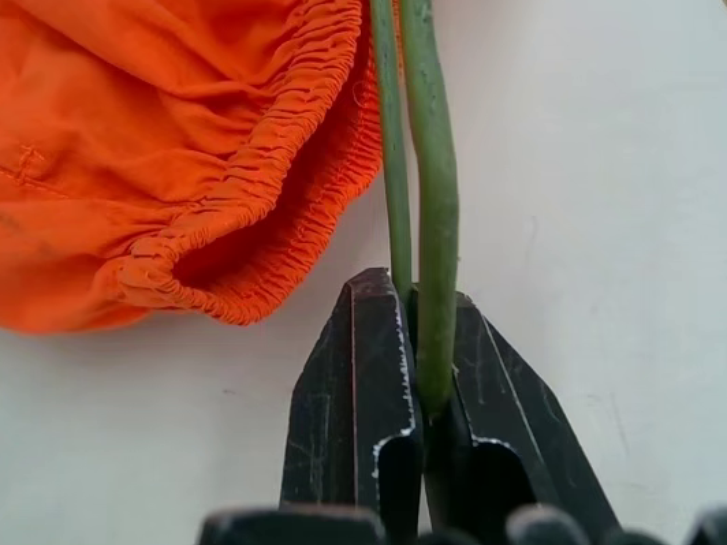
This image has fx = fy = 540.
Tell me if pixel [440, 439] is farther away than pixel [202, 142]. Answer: No
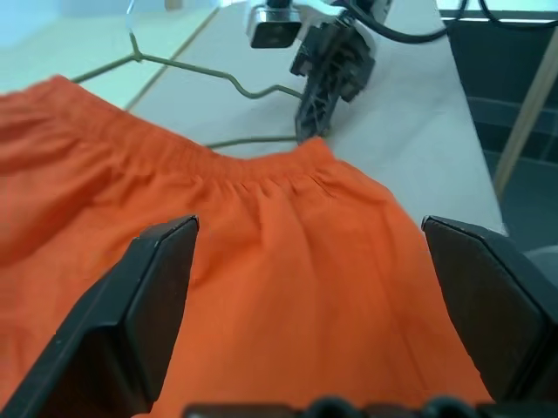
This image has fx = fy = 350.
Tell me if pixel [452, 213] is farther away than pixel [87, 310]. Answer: Yes
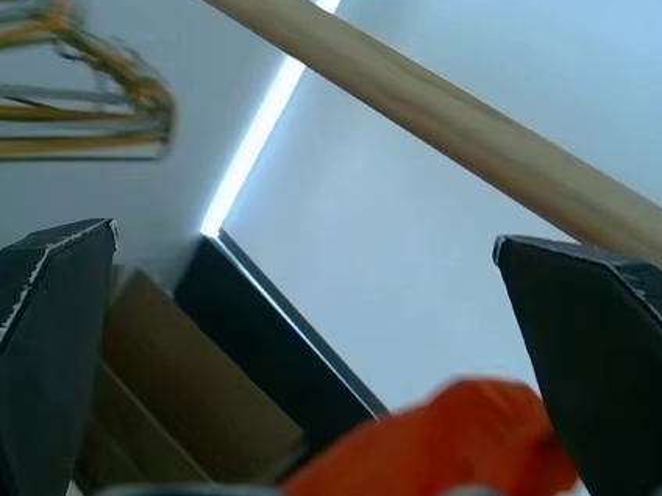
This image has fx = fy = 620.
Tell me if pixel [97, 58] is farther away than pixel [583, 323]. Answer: Yes
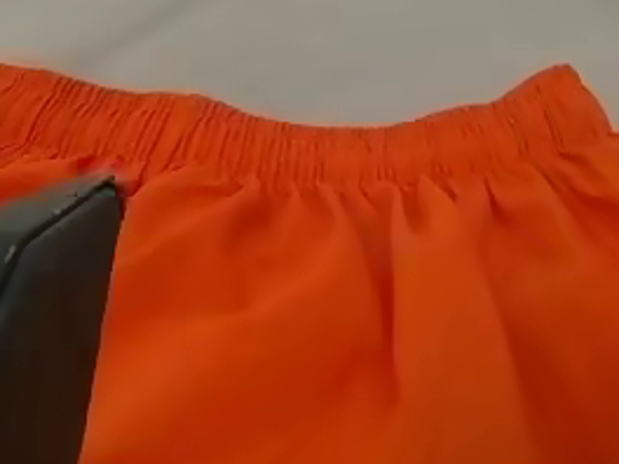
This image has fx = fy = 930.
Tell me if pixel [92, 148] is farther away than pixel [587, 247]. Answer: Yes
